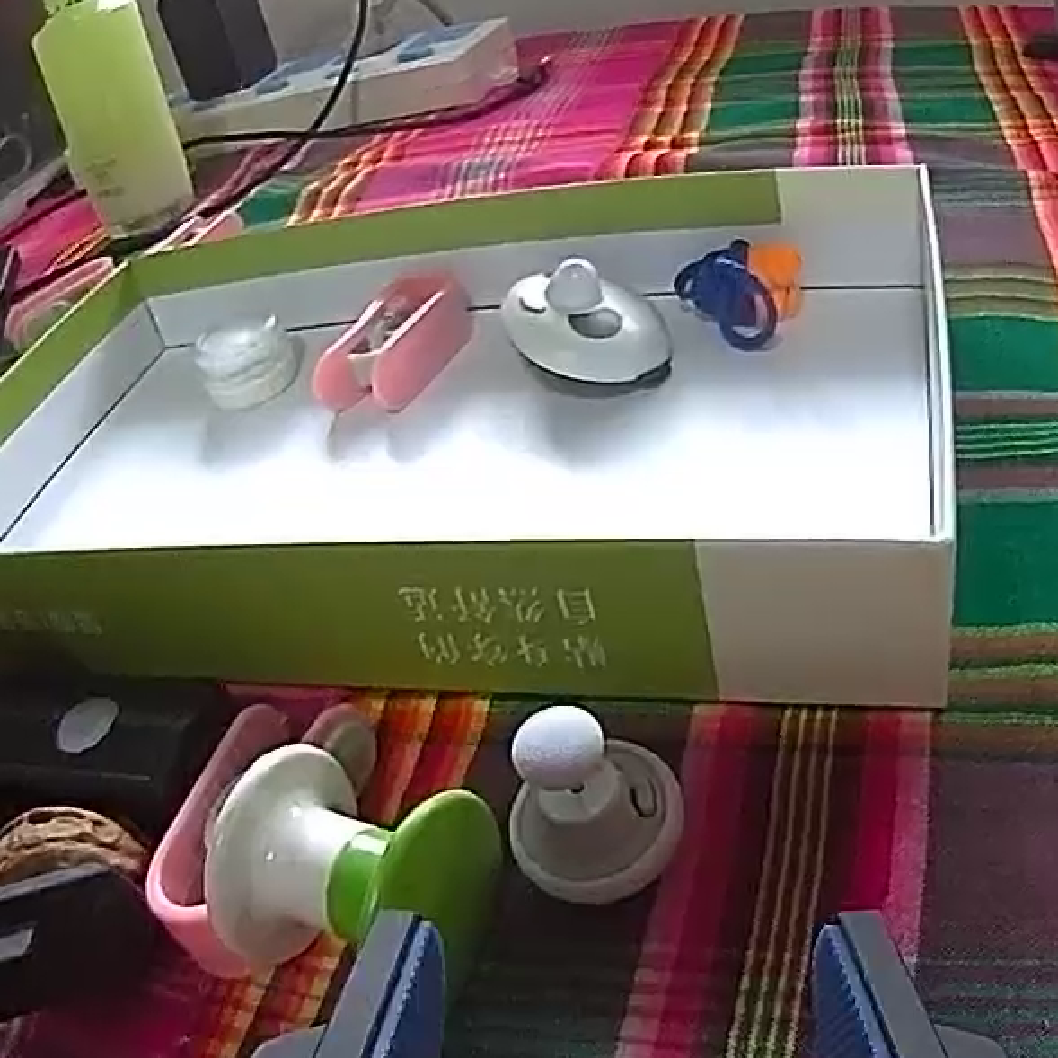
Query: Is it untrue that the green knob at 358,864 is not left of the grey knob at 600,819?
(A) no (B) yes
Result: (B) yes
Query: After an up-down flip of the picture, where would the grey knob at 600,819 sit relative to the green knob at 358,864: right or left?
(A) right (B) left
Result: (A) right
